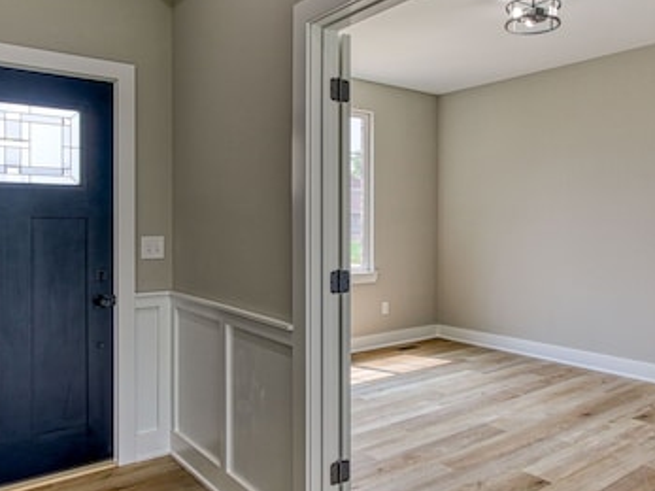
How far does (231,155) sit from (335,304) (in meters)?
0.92

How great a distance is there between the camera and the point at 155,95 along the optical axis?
3123mm

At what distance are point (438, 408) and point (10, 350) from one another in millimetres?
2622

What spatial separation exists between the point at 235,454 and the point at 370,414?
1438mm

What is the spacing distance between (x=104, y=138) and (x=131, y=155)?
0.16 meters

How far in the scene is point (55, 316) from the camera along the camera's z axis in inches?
114

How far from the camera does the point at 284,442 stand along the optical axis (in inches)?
89.5

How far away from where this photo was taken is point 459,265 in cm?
603

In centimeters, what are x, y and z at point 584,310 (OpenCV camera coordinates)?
(226, 57, 496)

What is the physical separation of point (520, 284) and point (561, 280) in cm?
43

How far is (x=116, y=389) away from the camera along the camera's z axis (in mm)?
3033

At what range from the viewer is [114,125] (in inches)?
119

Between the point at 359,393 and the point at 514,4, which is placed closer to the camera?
the point at 514,4

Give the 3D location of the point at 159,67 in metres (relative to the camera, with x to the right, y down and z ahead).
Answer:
(-0.92, -0.98, 3.13)

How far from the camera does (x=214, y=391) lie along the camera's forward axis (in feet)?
9.12

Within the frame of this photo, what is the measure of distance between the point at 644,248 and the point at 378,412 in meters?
2.57

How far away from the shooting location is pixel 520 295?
5.47 m

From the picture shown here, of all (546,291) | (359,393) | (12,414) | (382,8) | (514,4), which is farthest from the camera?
(546,291)

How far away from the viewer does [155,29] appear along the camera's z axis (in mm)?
3118

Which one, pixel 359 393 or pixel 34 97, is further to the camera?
pixel 359 393

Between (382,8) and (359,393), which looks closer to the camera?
(382,8)

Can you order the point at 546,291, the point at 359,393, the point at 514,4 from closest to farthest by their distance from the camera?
the point at 514,4 → the point at 359,393 → the point at 546,291

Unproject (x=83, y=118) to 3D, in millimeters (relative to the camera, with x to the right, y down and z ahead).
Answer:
(-1245, -656, 2950)
